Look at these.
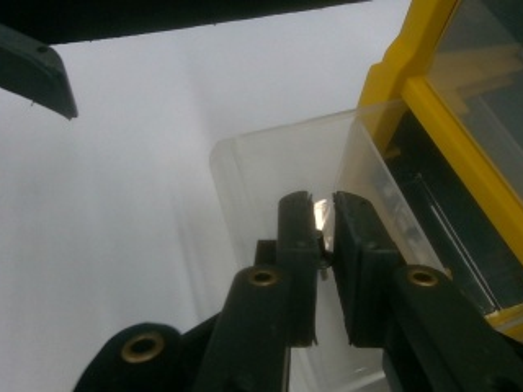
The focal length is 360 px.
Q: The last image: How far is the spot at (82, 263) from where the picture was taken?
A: 25.1 cm
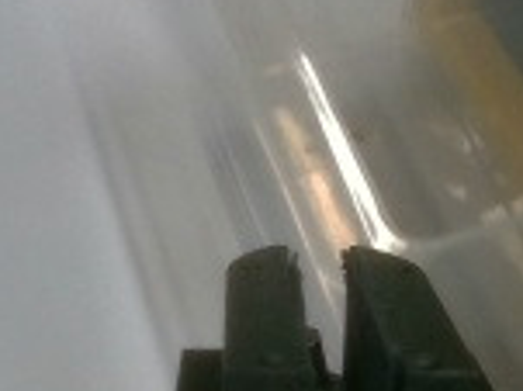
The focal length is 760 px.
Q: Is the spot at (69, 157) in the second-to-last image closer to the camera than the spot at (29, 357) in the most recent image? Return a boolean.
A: False
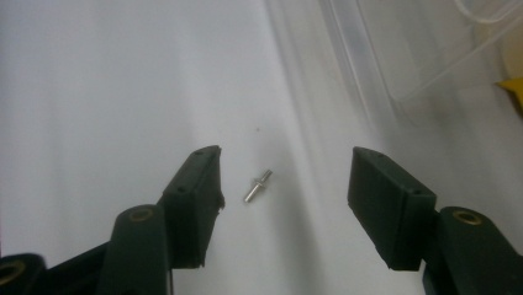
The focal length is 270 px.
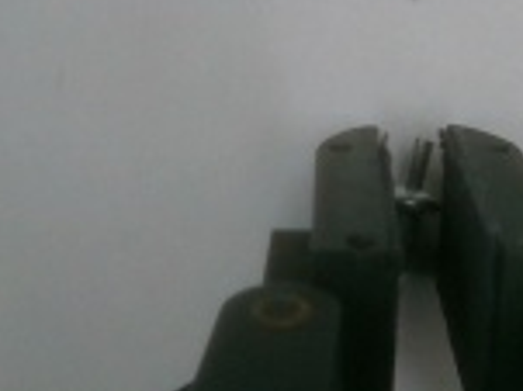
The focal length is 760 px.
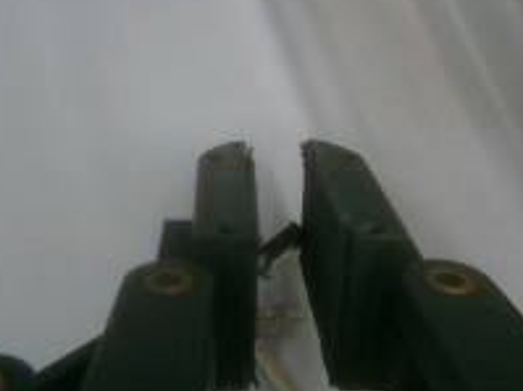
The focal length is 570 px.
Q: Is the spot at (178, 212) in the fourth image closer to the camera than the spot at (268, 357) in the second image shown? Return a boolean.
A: False
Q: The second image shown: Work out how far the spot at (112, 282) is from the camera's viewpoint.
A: 23.7 cm
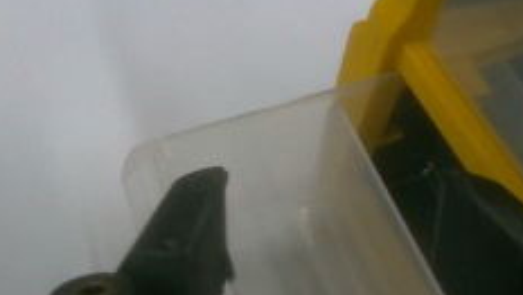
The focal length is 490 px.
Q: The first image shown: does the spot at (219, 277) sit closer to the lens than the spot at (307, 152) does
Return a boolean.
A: False
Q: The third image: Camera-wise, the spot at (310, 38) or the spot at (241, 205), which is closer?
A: The spot at (241, 205)
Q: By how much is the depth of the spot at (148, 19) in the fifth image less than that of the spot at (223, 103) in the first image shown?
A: 19.5 cm
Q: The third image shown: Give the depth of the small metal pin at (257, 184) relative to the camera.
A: 15.0 cm
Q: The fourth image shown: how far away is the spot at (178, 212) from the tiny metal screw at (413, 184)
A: 3.5 cm
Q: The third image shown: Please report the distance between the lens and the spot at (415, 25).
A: 17.6 cm
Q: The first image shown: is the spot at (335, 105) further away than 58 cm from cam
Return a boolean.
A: False
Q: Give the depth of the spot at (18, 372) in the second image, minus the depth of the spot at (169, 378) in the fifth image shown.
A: 16.6 cm
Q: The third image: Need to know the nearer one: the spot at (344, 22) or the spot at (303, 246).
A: The spot at (303, 246)
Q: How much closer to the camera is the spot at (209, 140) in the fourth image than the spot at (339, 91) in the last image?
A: 6.9 cm
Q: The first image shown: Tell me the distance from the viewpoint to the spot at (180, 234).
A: 26.2 cm
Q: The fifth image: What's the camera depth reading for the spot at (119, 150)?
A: 12.8 cm
